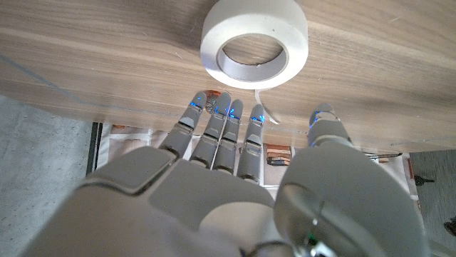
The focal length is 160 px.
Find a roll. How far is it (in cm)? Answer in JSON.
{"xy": [238, 18], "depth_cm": 13.0}
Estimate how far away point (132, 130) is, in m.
0.709
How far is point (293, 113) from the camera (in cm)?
38.8
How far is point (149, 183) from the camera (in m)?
0.061
